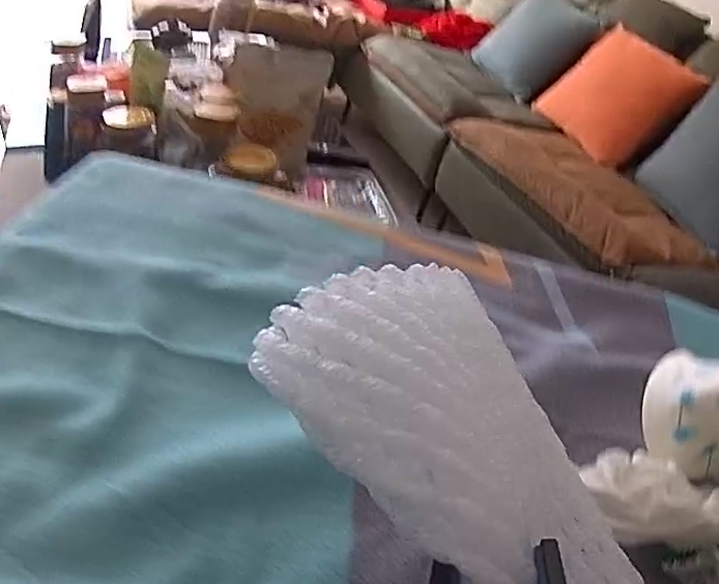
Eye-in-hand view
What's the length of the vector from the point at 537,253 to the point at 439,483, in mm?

About 1318 millimetres

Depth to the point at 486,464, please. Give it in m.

About 0.12 metres

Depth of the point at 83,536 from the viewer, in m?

About 0.17 metres

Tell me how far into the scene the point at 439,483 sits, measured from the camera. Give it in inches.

About 4 inches

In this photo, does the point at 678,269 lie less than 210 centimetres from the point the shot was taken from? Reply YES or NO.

YES

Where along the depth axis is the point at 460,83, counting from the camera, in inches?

About 77 inches

